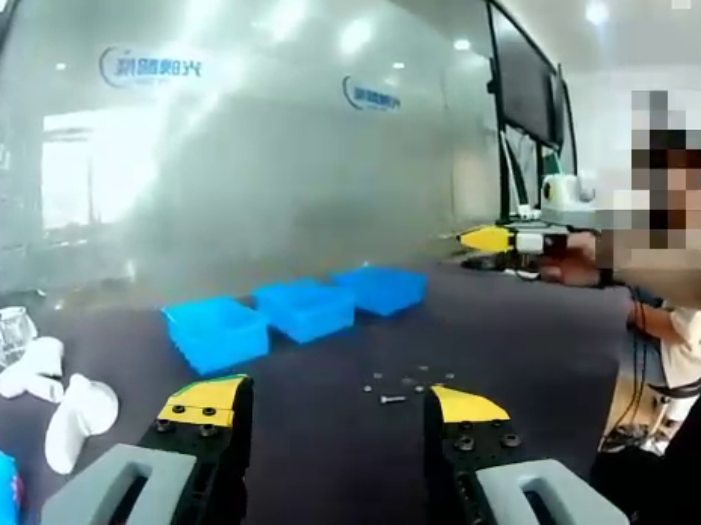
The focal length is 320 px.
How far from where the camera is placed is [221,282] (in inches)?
26.85

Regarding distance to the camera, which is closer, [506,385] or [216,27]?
[506,385]

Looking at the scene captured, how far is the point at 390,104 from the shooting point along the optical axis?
94.3 cm

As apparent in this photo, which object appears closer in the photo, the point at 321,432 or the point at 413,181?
the point at 321,432

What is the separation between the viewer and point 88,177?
0.45 m

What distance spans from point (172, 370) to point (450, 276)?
0.68 m

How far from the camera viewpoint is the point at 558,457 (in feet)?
0.61

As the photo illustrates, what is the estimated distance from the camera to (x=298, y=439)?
0.25 metres

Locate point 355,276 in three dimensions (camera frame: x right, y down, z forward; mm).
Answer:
(11, 31, 696)

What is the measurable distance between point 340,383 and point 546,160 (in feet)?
4.63

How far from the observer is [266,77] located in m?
0.67

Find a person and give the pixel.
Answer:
(698, 352)

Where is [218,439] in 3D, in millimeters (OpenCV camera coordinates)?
(-36, 49, 72)

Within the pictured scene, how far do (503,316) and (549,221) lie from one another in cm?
21.7

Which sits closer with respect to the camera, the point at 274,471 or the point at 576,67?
the point at 274,471

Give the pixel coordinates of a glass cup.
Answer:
(3,334)

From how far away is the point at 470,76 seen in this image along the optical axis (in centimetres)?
125.5

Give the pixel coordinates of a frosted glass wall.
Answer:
[245,141]

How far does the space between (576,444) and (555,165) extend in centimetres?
140.2

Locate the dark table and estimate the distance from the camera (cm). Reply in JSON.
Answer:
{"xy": [336, 472], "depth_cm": 21.2}

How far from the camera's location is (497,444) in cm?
7.2
